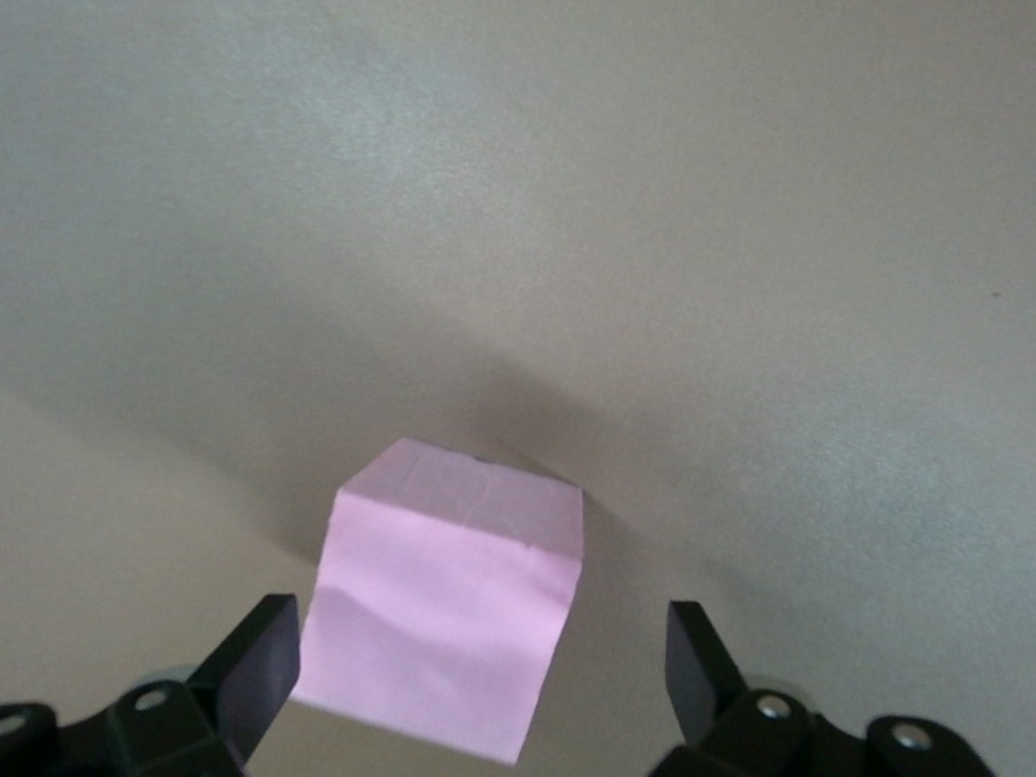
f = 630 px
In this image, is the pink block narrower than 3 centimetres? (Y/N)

N

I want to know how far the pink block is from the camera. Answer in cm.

15 centimetres

